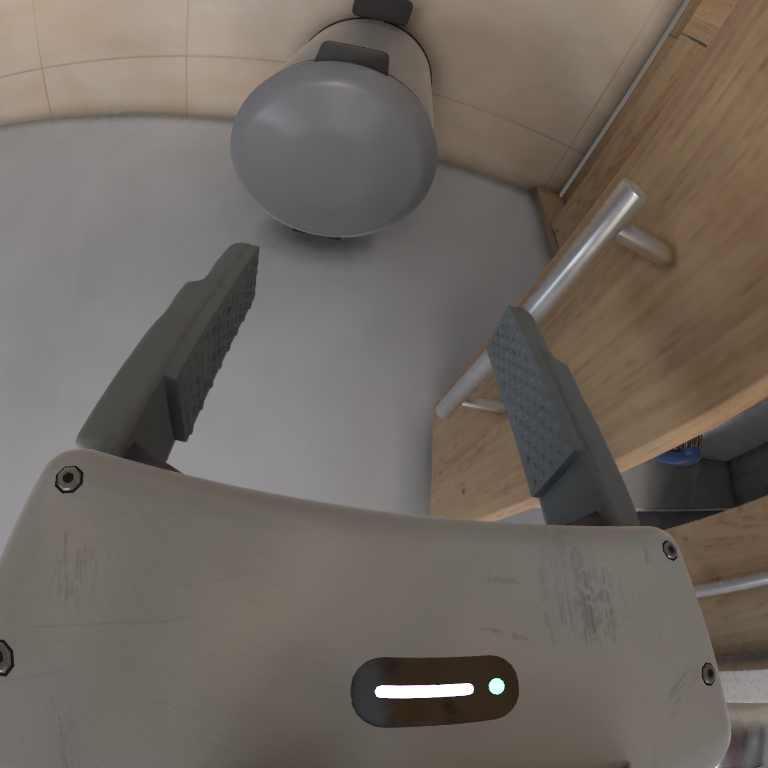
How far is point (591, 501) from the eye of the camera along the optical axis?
83 millimetres

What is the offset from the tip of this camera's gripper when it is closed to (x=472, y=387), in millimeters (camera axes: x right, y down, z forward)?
(55, 34, 96)

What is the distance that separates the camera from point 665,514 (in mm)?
427

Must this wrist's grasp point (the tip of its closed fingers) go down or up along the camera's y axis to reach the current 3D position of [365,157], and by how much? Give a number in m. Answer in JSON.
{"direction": "up", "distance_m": 0.211}

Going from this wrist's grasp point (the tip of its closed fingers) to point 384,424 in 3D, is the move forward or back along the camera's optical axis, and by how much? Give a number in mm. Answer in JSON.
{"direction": "forward", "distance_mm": 296}

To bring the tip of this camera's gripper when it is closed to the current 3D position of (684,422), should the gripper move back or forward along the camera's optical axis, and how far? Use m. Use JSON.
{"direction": "back", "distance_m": 0.022}

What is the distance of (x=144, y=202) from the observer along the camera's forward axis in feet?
1.66

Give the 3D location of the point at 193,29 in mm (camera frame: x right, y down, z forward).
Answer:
(-357, -664, 476)

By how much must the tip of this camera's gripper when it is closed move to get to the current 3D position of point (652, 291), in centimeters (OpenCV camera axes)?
(12.0, -0.9, 0.4)

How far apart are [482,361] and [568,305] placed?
0.204 feet

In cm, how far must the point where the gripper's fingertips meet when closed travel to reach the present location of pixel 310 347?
32.9

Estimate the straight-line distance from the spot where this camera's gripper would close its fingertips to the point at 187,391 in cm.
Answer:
8.3

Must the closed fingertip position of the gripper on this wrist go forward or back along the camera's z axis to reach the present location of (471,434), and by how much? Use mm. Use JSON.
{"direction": "forward", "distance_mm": 176}

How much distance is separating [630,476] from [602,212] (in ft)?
1.29

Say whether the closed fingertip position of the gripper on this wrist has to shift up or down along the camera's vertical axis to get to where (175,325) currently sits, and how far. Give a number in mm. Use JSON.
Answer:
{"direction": "down", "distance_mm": 18}

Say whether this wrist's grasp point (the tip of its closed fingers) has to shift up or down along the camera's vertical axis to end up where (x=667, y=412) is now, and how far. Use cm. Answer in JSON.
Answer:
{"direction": "down", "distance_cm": 4.3}

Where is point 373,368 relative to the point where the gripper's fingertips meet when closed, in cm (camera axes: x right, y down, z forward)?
(-1.2, 1.4, 32.6)

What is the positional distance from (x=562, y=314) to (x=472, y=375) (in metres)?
0.07

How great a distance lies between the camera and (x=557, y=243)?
2.195ft

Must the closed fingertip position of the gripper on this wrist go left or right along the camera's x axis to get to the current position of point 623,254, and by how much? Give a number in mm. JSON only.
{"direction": "right", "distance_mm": 121}
